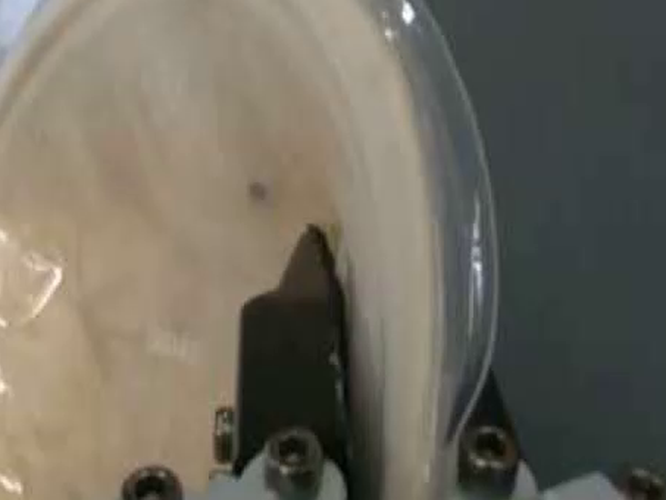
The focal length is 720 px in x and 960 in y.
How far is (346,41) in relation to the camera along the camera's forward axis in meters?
0.120

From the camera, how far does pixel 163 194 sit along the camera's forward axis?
16.0cm

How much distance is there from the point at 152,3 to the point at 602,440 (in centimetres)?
11.7

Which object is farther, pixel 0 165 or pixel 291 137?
pixel 0 165

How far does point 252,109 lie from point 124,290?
0.161ft

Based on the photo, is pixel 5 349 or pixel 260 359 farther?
pixel 5 349

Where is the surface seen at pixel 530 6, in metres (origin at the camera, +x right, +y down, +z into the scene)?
(0.074, -0.069, 0.280)

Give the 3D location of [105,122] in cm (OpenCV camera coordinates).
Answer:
(-5.2, -2.2, 16.2)

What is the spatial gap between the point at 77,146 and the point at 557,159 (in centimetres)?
13.6

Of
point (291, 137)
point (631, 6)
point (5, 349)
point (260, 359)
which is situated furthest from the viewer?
point (631, 6)

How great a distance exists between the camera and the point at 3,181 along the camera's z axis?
0.567 feet

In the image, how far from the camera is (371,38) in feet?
0.389

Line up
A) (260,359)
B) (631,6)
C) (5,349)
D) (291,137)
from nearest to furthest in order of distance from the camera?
(260,359)
(291,137)
(5,349)
(631,6)

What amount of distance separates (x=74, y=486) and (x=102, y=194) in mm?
52

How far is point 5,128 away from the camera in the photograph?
171 millimetres

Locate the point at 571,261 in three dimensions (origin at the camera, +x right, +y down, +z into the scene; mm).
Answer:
(61, 2, 189)

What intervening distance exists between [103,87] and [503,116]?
13.8 centimetres

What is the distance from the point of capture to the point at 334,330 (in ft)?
0.351

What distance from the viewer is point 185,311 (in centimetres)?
15.9

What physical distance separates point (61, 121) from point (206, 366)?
0.186ft

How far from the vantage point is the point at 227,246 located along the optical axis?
15.3 cm

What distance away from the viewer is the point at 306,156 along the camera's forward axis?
133 mm
